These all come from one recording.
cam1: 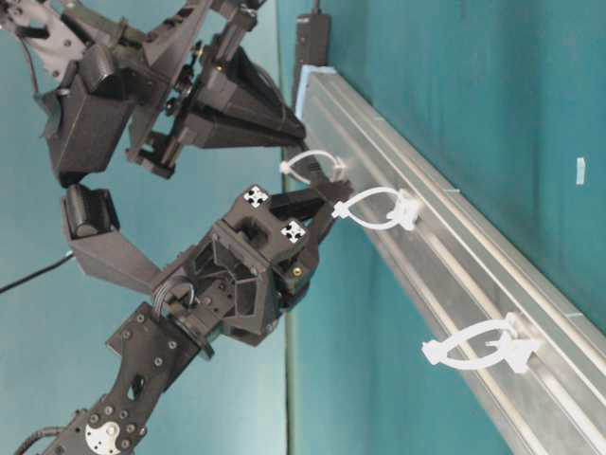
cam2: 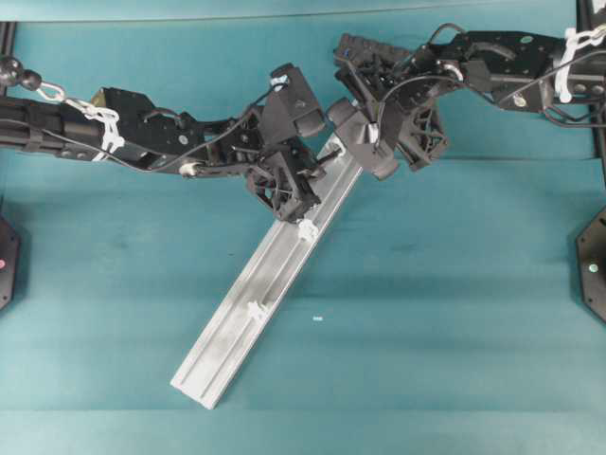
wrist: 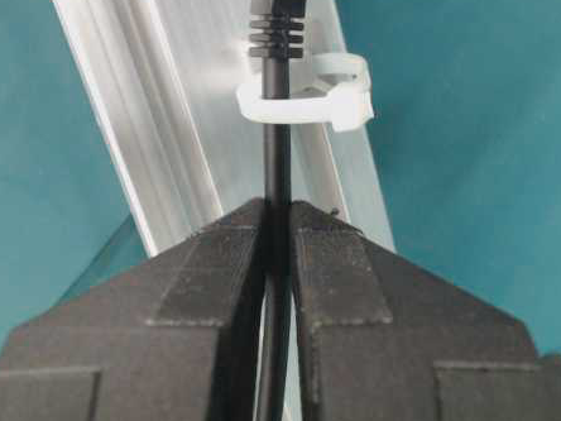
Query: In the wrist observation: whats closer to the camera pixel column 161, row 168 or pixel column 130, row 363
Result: Pixel column 130, row 363.
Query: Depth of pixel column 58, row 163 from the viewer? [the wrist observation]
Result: 210 millimetres.
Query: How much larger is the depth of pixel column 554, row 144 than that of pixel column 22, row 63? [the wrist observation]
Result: 57 millimetres.
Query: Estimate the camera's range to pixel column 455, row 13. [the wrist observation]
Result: 234 millimetres.
